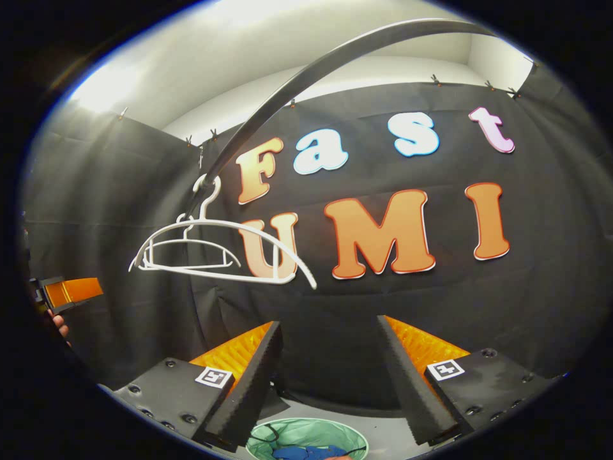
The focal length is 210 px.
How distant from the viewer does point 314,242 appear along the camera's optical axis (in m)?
0.674

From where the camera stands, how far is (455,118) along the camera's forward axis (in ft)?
1.569

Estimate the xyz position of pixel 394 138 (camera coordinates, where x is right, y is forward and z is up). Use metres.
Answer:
(0.292, 0.580, 0.355)

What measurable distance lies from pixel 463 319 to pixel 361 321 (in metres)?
0.348

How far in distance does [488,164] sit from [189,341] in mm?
1406

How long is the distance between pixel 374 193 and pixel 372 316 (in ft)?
1.455

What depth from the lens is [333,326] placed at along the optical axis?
2.035ft

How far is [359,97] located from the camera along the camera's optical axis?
0.636m

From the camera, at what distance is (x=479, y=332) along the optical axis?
40.1 cm

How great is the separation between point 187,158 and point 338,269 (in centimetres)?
98.6

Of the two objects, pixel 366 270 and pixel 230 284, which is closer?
pixel 366 270

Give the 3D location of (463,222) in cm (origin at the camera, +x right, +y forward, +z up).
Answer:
(46.4, 47.4, 3.1)

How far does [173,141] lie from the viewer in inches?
32.60

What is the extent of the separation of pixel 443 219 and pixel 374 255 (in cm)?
24.9

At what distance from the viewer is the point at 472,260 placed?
17.83 inches

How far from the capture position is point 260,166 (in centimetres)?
79.8

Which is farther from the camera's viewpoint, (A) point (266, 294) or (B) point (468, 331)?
(A) point (266, 294)

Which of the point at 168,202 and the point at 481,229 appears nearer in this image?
the point at 481,229

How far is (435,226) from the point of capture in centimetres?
51.5

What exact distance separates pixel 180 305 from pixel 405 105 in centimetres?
129.8

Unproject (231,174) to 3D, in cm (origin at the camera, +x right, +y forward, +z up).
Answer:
(-34.9, 86.9, 29.2)
